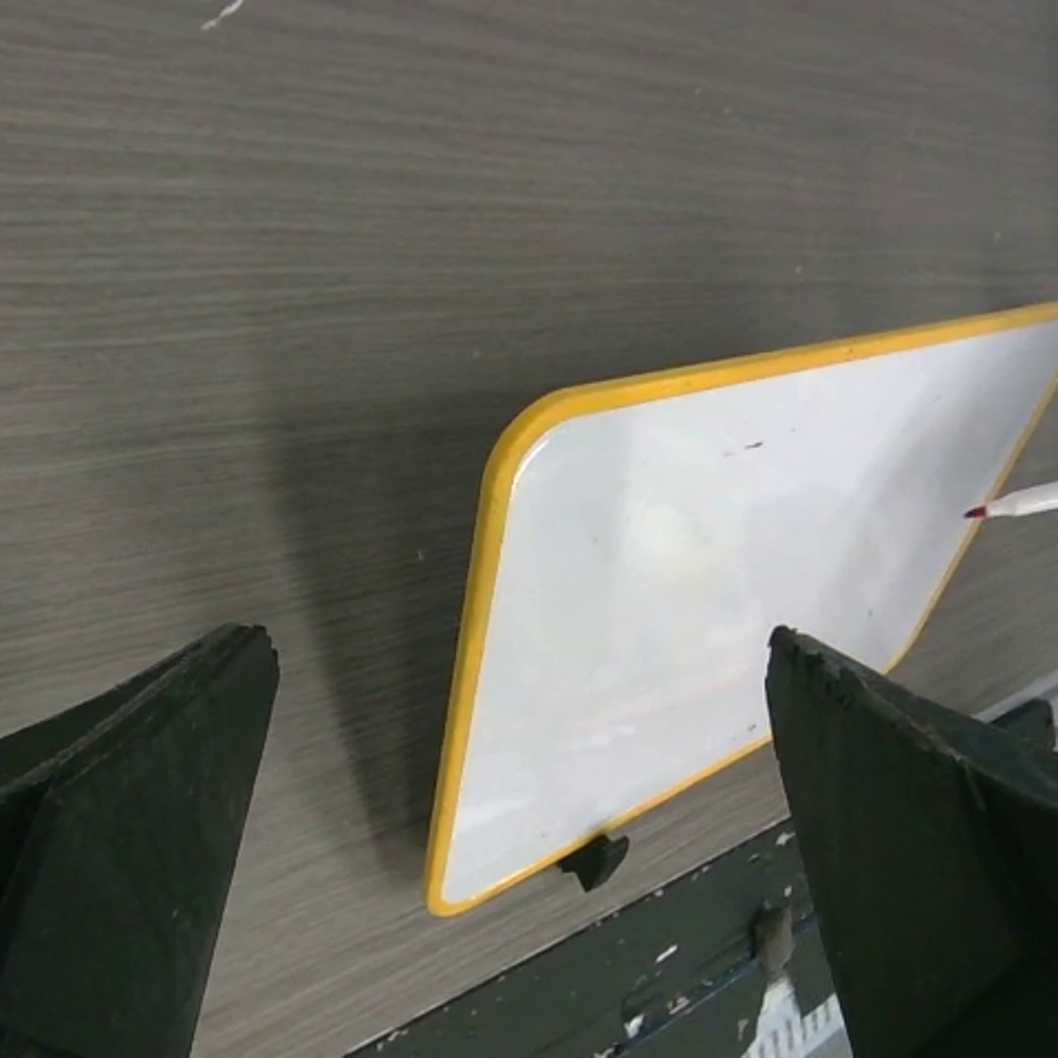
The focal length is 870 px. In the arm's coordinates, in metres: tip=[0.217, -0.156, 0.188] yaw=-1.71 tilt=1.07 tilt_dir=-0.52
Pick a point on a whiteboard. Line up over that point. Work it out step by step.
Whiteboard: at (671, 516)
Spot straight below the gripper: (226, 618)
Error right in the image ≈ 0.092 m
Error up in the image ≈ 0.031 m
Image right, in the arm's axes = (cos(yaw), sin(yaw)) = (cos(-1.71), sin(-1.71)) = (-0.139, -0.990)
Image up, in the arm's axes = (-sin(yaw), cos(yaw)) = (0.990, -0.139)
Move = error right × image right + error up × image up = 0.092 × (-0.139, -0.990) + 0.031 × (0.990, -0.139) = (0.018, -0.095) m
Target = tip + move = (0.217, -0.156) + (0.018, -0.095) = (0.235, -0.251) m
Distance to move = √(0.018² + (-0.095)²) = 0.097 m
Lined up before the move (within 0.02 m)? 0.097 ≥ 0.02, so no
